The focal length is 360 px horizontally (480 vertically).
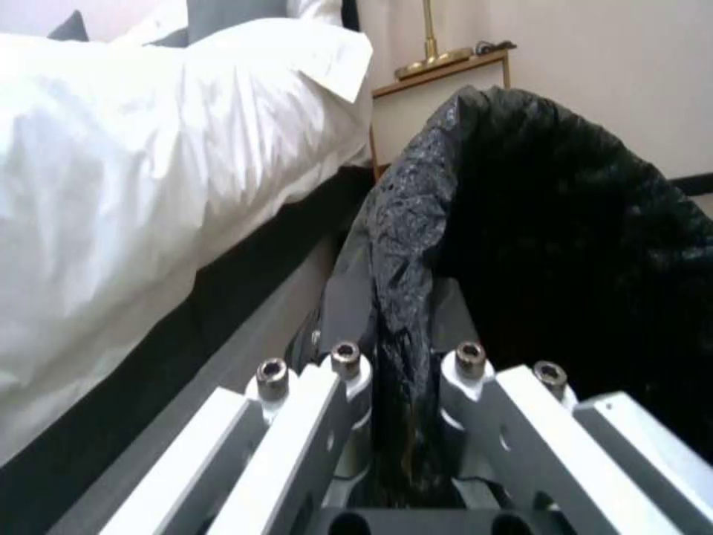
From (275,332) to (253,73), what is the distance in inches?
14.53

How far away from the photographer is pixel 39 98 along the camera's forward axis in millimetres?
348

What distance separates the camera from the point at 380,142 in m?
1.062

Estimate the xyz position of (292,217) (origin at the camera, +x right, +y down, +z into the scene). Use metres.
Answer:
(-0.147, -0.092, 0.814)

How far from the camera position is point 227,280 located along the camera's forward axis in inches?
23.79

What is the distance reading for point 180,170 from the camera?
1.501ft

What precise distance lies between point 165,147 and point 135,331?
0.561 ft

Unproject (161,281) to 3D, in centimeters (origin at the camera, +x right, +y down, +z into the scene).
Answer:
(-24.0, 0.9, 43.9)

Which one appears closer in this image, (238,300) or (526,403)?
(526,403)

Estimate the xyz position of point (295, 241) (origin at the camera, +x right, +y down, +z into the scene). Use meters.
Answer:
(-0.143, -0.052, 0.816)

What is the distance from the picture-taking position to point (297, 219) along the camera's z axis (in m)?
0.829

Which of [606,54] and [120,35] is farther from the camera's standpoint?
[120,35]

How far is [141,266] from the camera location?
0.404m

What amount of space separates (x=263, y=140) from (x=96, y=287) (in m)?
0.343

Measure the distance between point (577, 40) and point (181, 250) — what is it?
120.1 centimetres

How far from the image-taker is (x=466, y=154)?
156 millimetres

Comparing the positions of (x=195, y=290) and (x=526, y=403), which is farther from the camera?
(x=195, y=290)

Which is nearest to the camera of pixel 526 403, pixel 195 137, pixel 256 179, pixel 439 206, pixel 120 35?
pixel 526 403

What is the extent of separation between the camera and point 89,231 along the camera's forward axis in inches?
14.16

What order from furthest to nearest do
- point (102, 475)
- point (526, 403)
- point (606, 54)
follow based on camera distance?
point (606, 54)
point (102, 475)
point (526, 403)

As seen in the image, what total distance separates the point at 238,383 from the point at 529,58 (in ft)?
3.695

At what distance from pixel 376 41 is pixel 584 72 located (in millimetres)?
678

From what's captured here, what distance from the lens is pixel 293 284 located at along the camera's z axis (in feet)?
2.657
